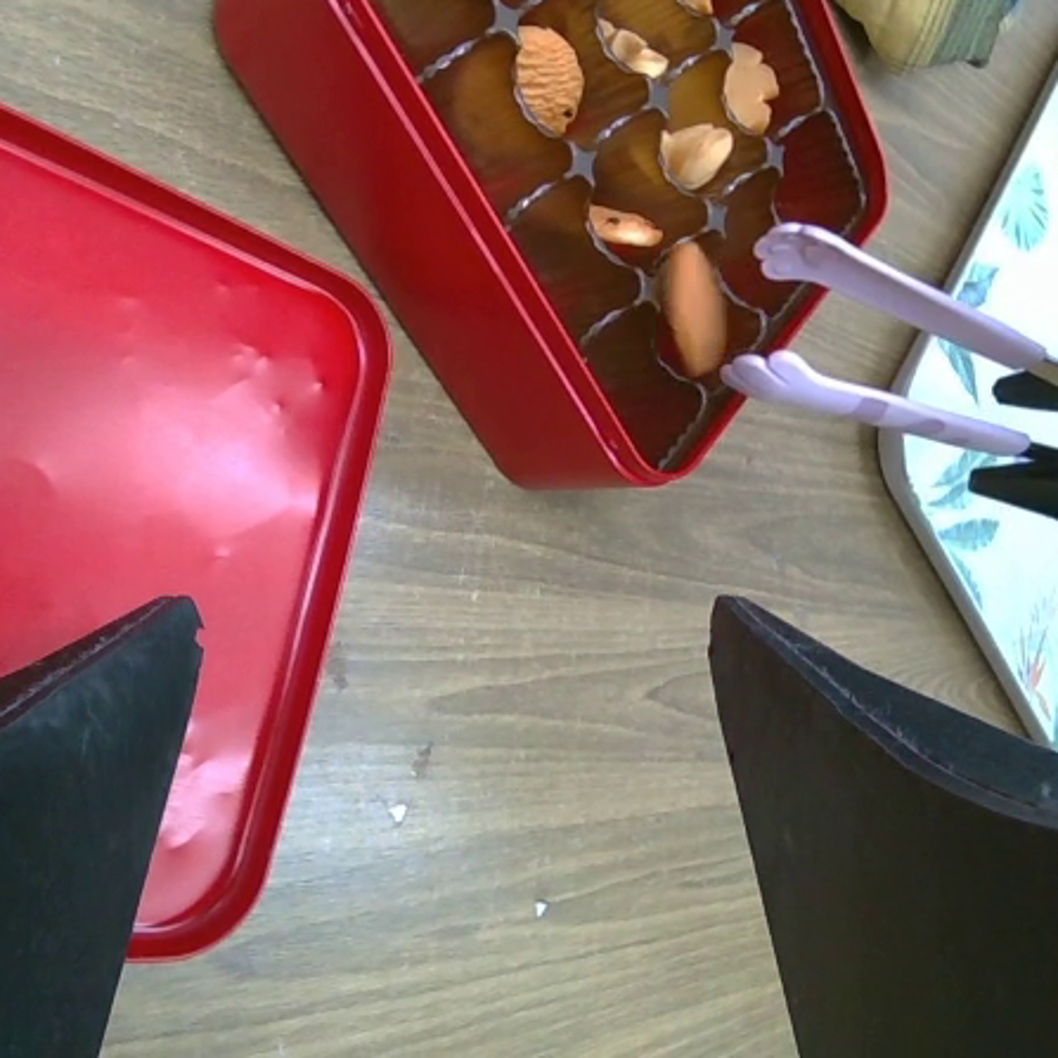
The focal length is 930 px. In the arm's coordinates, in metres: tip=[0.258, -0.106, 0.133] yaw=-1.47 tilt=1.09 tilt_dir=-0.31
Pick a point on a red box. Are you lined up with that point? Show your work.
Red box: at (342, 17)
Going straight down, the gripper lands at: (186, 600)
Offset right in the picture ≈ 0.013 m
Offset up in the picture ≈ 0.137 m
Picture right, in the arm's axes = (cos(yaw), sin(yaw)) = (cos(-1.47), sin(-1.47)) = (0.101, -0.995)
Picture up, in the arm's axes = (-sin(yaw), cos(yaw)) = (0.995, 0.101)
Move = offset right · picture right + offset up · picture up = 0.013 · (0.101, -0.995) + 0.137 · (0.995, 0.101) = (0.138, 0.001) m
Target = tip + move = (0.258, -0.106) + (0.138, 0.001) = (0.396, -0.105) m
Length of the move = √(0.138² + 0.001²) = 0.138 m
Lined up (within 0.02 m)? 0.138 ≥ 0.02, so no
